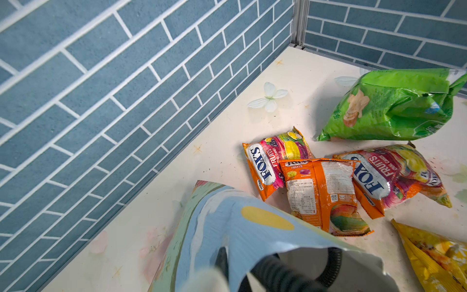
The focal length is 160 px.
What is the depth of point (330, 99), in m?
0.43
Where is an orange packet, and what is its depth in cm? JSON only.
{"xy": [321, 198], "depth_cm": 29.1}
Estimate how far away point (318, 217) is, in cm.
29.3
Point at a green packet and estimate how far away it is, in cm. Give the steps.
Position in the image: (396, 104)
Edges: (391, 69), (392, 139)
Size in pixels = √((392 − 391)² + (139 − 69)²) = 70 px
True size ≈ 11.7 cm
Depth = focal length × true size ÷ size in pixels = 160 × 11.7 ÷ 70 = 26.7 cm
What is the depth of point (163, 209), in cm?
41.6
